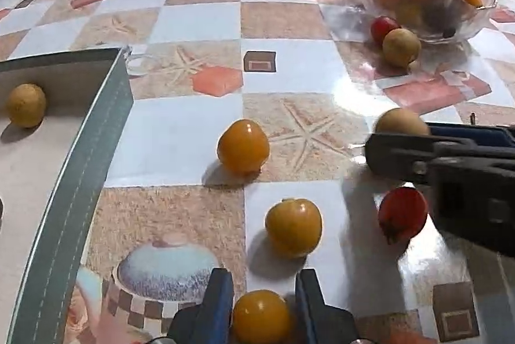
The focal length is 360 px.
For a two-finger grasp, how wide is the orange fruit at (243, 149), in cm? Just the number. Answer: 2.2
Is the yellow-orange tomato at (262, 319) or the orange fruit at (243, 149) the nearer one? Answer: yellow-orange tomato
